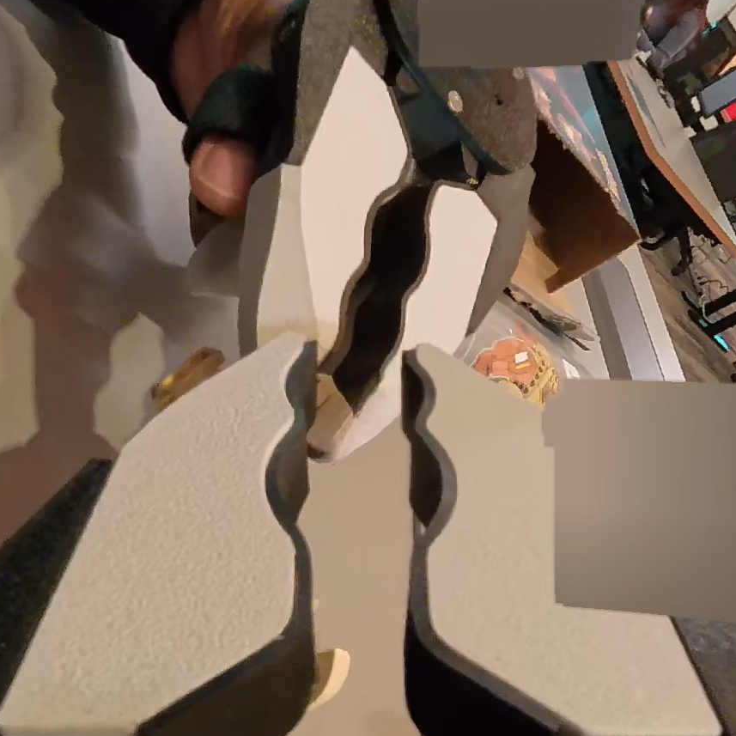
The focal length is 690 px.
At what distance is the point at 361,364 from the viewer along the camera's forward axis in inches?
6.61

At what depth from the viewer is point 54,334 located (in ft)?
0.734

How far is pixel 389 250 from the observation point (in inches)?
7.48

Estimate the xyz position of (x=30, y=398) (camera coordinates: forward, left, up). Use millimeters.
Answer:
(207, 102, -10)

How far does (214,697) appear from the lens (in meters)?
0.064

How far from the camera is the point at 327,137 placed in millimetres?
159

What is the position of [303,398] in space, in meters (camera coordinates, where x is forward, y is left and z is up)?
(0.122, 0.012, -0.006)

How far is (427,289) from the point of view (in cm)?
17.8

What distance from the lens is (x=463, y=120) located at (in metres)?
0.194

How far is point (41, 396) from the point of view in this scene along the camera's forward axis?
0.210 m

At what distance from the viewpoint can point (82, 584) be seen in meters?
0.075
